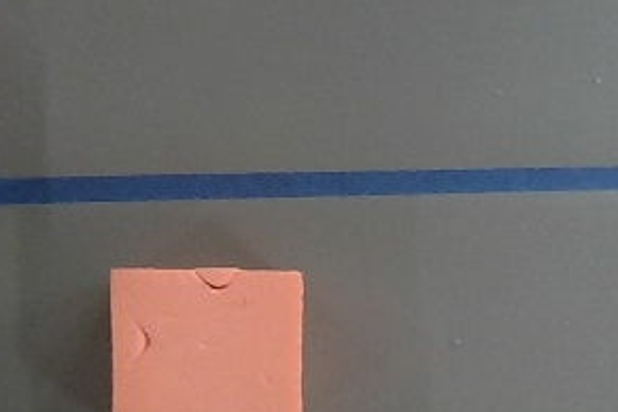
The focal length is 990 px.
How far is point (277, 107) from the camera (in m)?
0.38
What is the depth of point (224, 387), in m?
0.32
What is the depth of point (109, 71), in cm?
36.4
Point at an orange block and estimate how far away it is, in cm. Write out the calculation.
Pixel: (207, 336)
Opposite edges: (113, 361), (300, 361)
Apparent size = 300 - 113 = 187 px
Physical size: about 5.9 cm
Distance from the camera = focal length * physical size / apparent size = 990 * 5.9 / 187 = 31.2 cm
